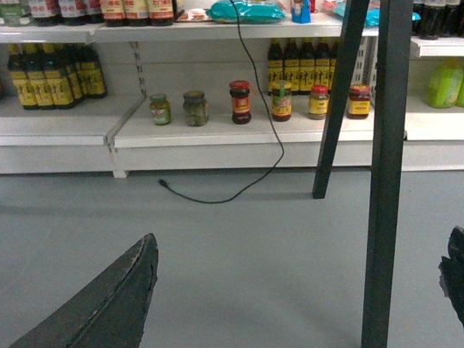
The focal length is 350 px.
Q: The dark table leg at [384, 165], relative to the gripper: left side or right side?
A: right
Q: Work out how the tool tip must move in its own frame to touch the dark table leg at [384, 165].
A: right by 0.153 m, down by 0.189 m and forward by 0.365 m
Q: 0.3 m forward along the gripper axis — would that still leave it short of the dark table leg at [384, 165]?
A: yes
